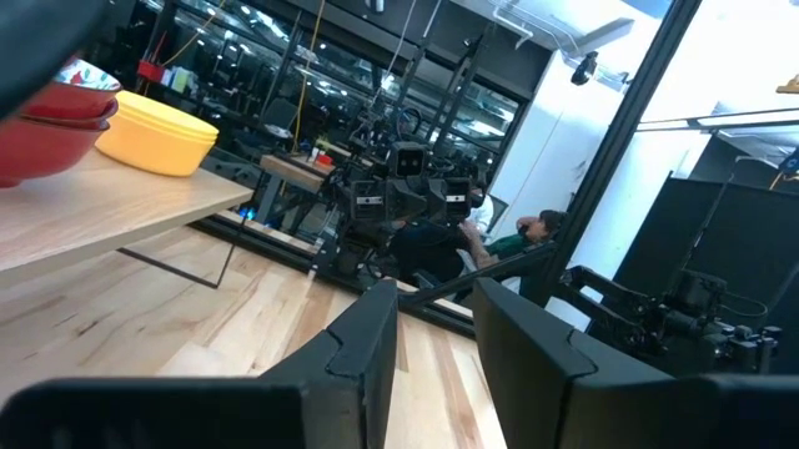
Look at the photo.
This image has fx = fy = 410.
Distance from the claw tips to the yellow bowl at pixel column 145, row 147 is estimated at 40 cm.
